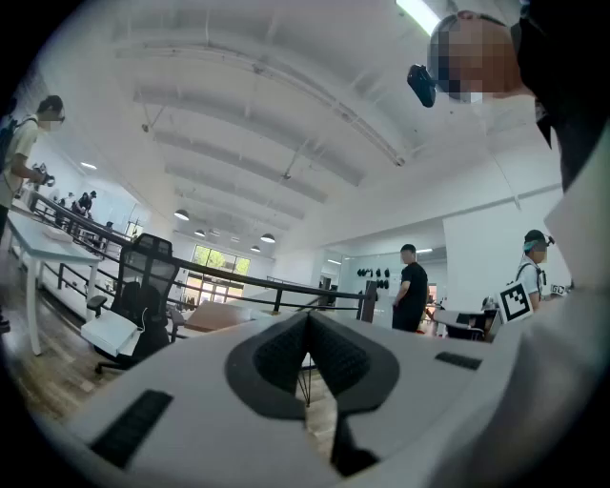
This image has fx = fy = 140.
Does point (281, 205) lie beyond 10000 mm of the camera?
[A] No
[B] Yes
[A]
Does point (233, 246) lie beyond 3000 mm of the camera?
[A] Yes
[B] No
[A]
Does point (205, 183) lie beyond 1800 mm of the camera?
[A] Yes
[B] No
[A]
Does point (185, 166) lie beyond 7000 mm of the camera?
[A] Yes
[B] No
[B]
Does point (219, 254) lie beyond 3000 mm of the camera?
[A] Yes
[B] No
[A]
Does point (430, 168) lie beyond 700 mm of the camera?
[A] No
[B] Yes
[B]
